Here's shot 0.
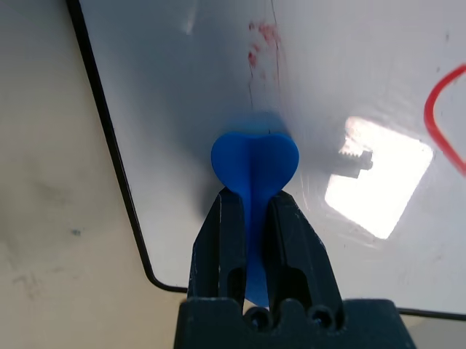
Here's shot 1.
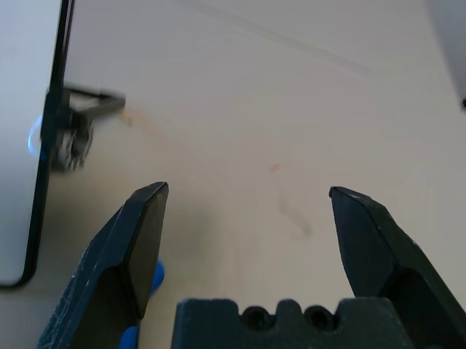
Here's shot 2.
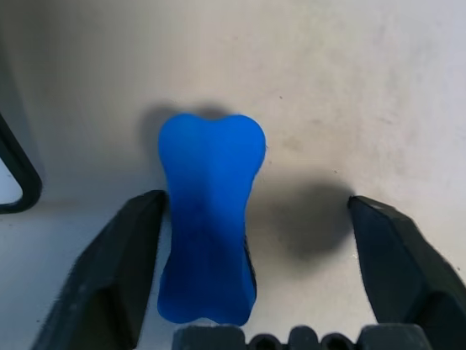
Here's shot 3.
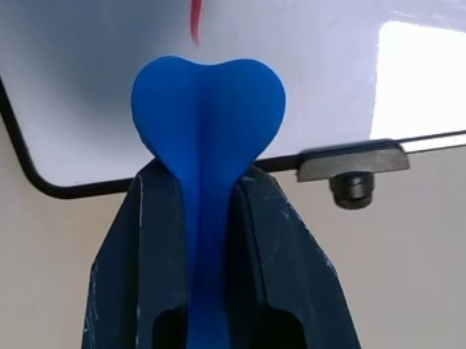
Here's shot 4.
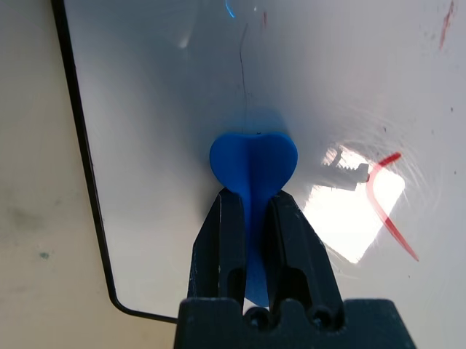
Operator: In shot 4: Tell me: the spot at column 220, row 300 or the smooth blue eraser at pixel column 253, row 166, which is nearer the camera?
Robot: The spot at column 220, row 300
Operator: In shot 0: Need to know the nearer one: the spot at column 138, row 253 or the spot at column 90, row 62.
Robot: The spot at column 90, row 62
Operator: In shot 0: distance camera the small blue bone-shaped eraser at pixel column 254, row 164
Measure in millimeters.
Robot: 109mm
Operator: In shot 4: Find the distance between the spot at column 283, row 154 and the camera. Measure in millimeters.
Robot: 109mm
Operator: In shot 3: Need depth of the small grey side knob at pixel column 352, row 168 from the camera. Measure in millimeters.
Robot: 174mm
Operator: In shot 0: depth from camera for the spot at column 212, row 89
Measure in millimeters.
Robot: 116mm
